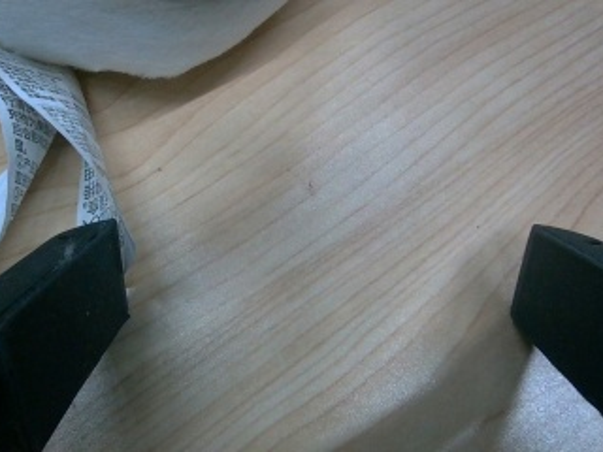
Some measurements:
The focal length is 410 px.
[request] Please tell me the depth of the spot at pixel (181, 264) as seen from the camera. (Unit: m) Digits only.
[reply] 0.100
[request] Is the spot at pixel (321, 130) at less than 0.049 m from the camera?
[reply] No
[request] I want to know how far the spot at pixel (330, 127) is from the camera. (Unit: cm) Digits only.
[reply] 12.0
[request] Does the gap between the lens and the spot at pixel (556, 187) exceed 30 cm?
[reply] No
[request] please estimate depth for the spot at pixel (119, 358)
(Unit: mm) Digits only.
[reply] 90
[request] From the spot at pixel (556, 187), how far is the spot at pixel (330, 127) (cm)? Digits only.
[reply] 6.5
